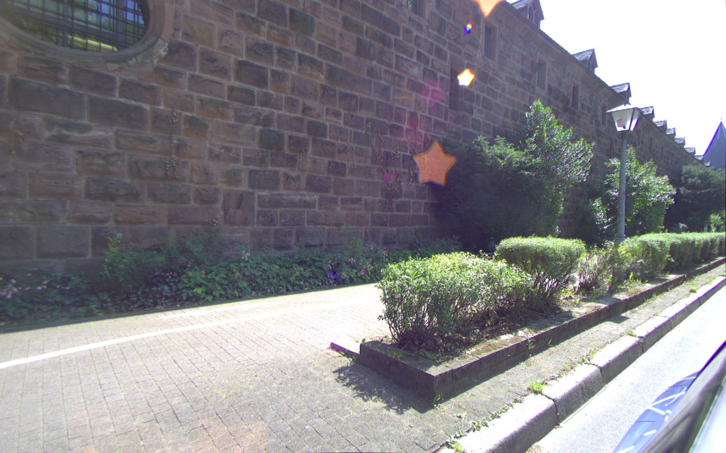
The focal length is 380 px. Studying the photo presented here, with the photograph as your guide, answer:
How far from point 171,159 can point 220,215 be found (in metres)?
1.28

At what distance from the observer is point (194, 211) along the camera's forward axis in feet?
22.4

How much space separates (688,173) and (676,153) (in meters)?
2.54

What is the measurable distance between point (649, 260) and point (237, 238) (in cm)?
831

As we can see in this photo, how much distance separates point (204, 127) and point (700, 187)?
41.5 metres

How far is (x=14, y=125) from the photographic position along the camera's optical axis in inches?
203

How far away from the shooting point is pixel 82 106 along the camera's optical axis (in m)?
5.67

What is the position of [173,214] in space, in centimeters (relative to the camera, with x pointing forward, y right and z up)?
(654, -322, 12)

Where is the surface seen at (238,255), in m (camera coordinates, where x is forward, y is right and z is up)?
(6.55, -2.10, -0.56)

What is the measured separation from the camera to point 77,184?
568 centimetres

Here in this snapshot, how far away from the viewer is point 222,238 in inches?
281

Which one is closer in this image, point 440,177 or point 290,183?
point 290,183

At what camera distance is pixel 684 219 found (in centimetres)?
3346

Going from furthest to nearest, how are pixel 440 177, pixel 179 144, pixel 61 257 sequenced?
1. pixel 440 177
2. pixel 179 144
3. pixel 61 257

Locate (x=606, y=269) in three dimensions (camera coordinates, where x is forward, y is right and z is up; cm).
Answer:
(610, 404, -74)

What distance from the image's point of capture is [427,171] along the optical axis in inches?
434

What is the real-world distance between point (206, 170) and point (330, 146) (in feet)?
9.62

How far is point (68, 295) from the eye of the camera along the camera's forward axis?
16.8ft

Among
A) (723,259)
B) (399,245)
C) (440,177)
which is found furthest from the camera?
(723,259)

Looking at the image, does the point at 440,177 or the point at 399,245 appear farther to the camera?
the point at 440,177

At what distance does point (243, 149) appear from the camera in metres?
7.37

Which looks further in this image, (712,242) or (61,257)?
(712,242)

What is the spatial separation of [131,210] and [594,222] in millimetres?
17641
